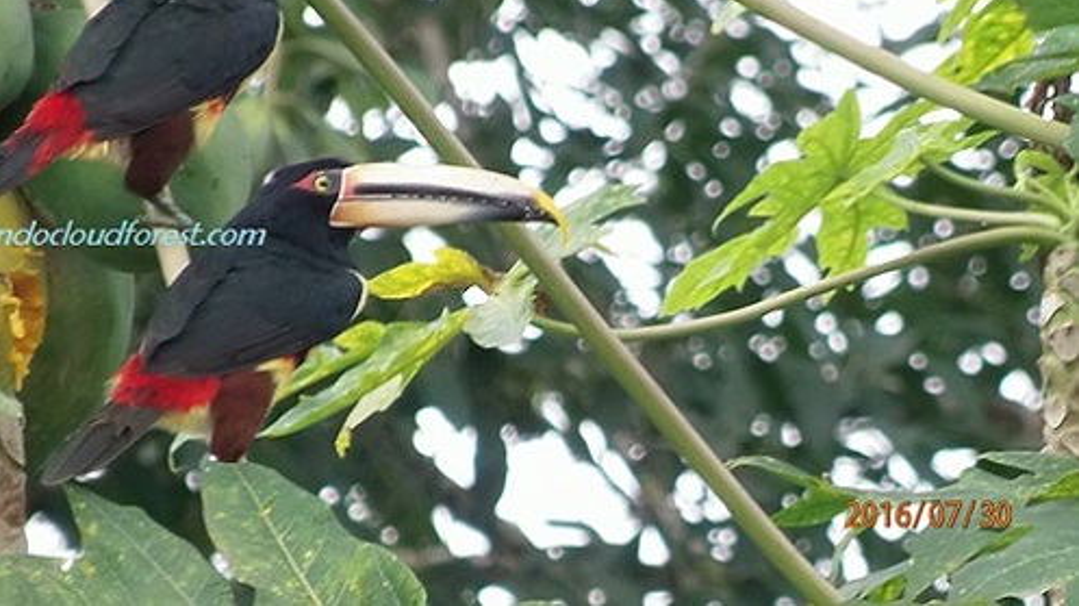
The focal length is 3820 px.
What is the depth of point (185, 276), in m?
2.02
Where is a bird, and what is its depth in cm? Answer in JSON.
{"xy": [172, 46], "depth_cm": 209.5}
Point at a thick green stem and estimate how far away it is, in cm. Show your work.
Pixel: (826, 283)
Endpoints: (539, 326), (1060, 231)
Size in the image = √((1060 − 539)² + (326 − 231)²) = 530 px
Real size ≈ 34.9 cm
Depth = focal length × real size ÷ size in the image = 3820 × 34.9 ÷ 530 = 251.5 cm
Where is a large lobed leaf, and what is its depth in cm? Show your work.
Pixel: (826, 194)
Endpoints: (663, 309), (965, 120)
Size in the image = √((965 − 663)² + (309 − 120)²) = 356 px
Real size ≈ 25.5 cm
Depth = focal length × real size ÷ size in the image = 3820 × 25.5 ÷ 356 = 273.6 cm
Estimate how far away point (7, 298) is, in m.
2.24
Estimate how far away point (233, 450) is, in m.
2.11
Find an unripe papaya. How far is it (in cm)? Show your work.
Pixel: (74, 348)
Endpoints: (33, 470), (98, 266)
Size in the image = √((98 − 33)² + (470 − 266)²) = 214 px
Real size ≈ 13.1 cm
Depth = focal length × real size ÷ size in the image = 3820 × 13.1 ÷ 214 = 233.8 cm
